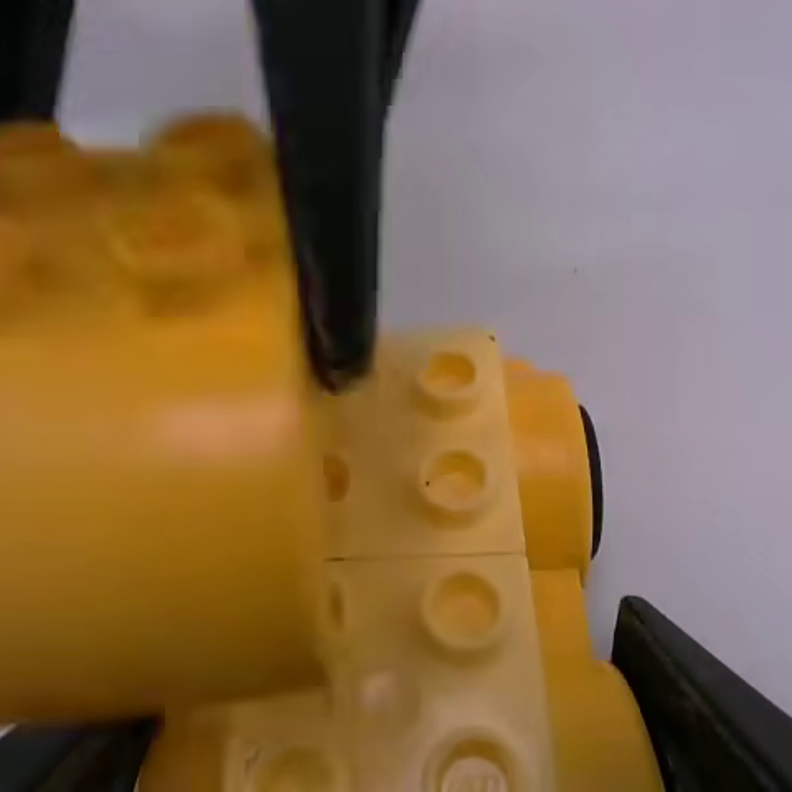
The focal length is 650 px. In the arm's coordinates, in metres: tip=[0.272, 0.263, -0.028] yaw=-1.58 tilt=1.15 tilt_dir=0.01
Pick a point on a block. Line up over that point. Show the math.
Block: pixel (419, 457)
Spot straight below the gripper: (409, 640)
Gap right in the picture ≈ 0.003 m
Gap up in the picture ≈ 0.010 m
Picture right, in the arm's axes = (cos(yaw), sin(yaw)) = (cos(-1.58), sin(-1.58)) = (-0.009, -1.000)
Picture up, in the arm's axes = (-sin(yaw), cos(yaw)) = (1.000, -0.009)
Move = gap right × picture right + gap up × picture up = 0.003 × (-0.009, -1.000) + 0.010 × (1.000, -0.009) = (0.010, -0.003) m
New position = tip + move = (0.272, 0.263) + (0.010, -0.003) = (0.282, 0.260) m
Distance to move = √(0.010² + (-0.003)²) = 0.010 m
Lined up to begin with (within 0.02 m)? 0.010 < 0.02, so yes
